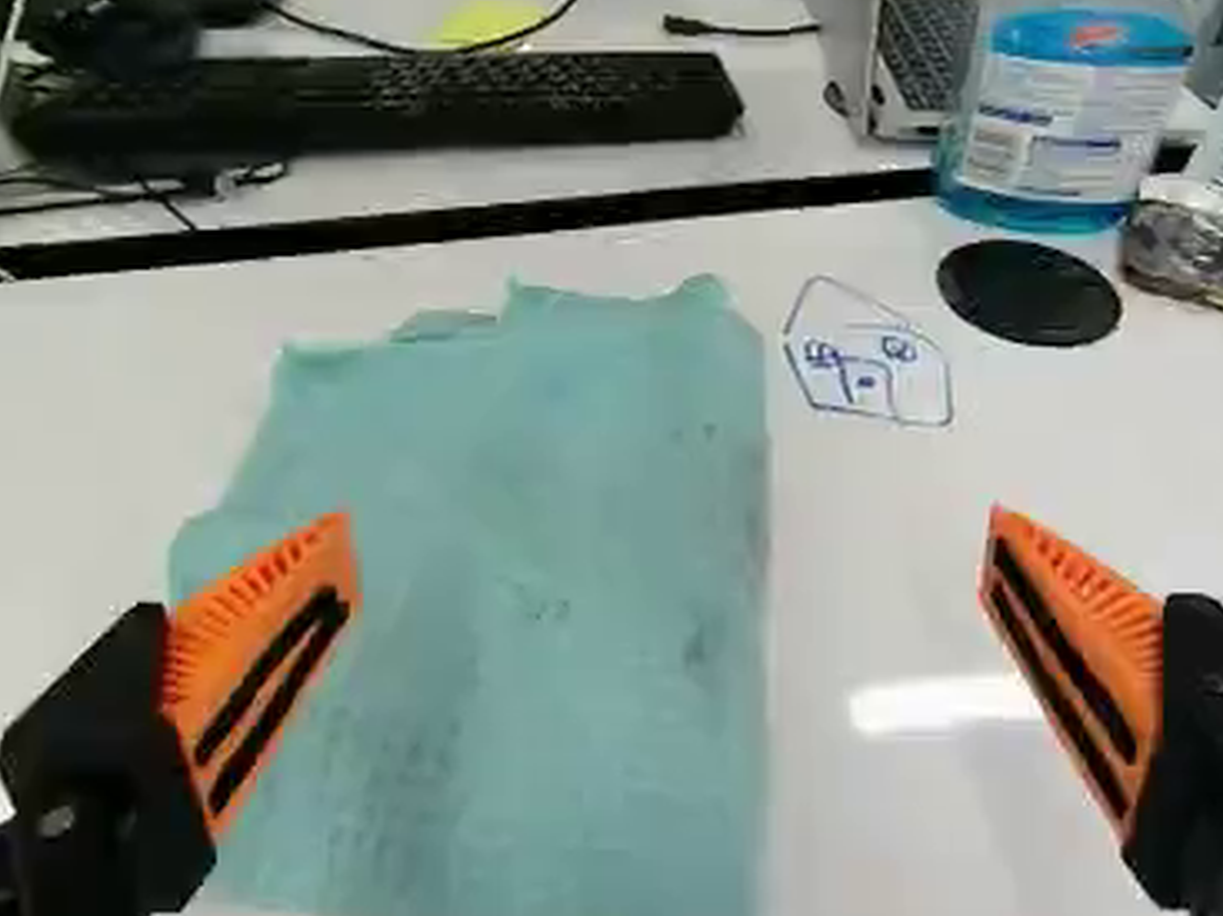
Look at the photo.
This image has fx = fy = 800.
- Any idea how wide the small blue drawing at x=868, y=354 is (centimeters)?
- Roughly 7.6 cm.
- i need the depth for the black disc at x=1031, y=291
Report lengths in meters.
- Roughly 0.409 m.
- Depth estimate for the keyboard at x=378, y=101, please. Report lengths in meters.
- Roughly 0.505 m.
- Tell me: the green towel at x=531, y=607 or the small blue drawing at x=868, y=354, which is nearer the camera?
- The green towel.
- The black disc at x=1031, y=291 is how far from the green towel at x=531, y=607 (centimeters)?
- Roughly 29.9 cm.
